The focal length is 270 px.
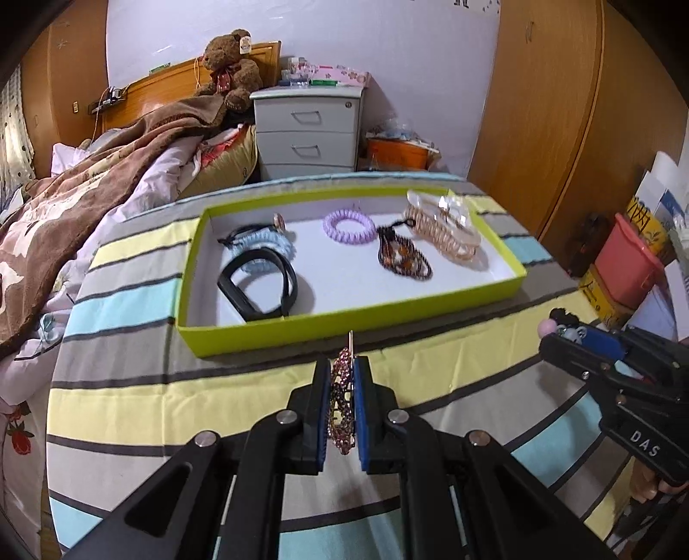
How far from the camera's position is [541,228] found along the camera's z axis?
616mm

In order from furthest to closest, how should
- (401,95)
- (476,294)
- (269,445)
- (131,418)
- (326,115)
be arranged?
1. (401,95)
2. (326,115)
3. (476,294)
4. (131,418)
5. (269,445)

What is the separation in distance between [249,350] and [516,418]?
0.195m

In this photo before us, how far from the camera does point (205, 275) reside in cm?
20.6

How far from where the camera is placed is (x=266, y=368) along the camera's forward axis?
6.45 inches

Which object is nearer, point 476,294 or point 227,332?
point 227,332

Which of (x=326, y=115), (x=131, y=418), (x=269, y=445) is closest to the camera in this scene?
(x=269, y=445)

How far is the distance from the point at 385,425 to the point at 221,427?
0.364 ft

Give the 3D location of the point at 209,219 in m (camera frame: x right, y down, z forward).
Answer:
(-0.133, -0.077, 0.236)

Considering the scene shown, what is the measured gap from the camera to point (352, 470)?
0.411ft

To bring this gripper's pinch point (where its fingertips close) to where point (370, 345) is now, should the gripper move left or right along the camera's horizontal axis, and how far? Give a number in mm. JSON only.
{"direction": "right", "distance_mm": 21}

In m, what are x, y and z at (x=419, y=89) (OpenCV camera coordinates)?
(0.391, -1.026, 0.977)

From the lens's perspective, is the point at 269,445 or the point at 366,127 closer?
the point at 269,445

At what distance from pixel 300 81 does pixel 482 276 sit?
1095 millimetres

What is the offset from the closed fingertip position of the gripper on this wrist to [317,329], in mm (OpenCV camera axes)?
(-14, -14, 36)

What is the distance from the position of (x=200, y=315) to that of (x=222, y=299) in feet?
0.076

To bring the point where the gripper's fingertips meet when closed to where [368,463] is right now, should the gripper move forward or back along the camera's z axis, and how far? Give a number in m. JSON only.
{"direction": "back", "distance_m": 0.066}

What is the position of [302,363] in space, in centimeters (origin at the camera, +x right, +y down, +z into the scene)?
(-2.5, 4.4, 16.8)

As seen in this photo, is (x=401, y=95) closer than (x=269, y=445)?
No

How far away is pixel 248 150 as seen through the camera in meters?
0.859

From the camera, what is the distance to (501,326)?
0.195 meters

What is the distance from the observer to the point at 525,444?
12.9 centimetres

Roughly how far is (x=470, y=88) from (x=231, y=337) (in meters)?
1.495

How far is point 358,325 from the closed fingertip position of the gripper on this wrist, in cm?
4.9

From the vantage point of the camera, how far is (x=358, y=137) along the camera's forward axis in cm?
86.1

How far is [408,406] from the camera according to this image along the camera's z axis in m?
0.152

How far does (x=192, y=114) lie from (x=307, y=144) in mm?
485
